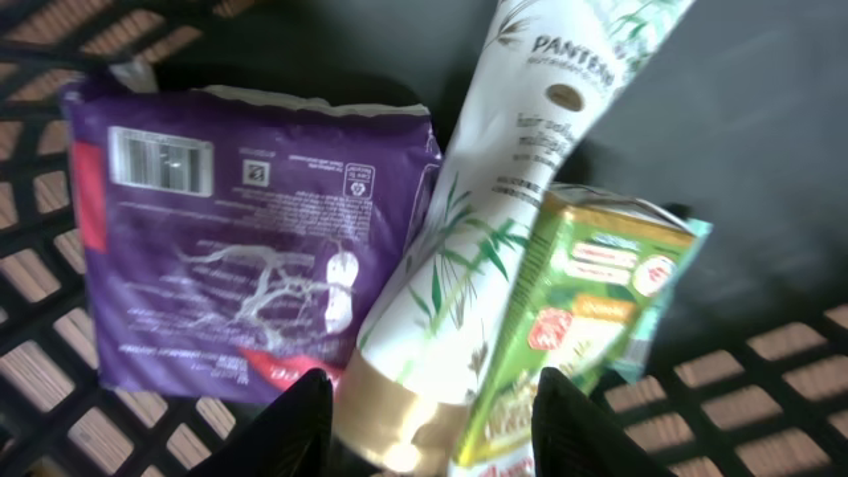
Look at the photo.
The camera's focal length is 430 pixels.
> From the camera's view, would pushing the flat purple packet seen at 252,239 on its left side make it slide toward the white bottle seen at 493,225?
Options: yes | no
yes
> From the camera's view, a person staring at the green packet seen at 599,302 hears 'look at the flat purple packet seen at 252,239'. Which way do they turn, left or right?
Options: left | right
left
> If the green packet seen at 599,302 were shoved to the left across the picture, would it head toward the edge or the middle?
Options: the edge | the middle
the middle
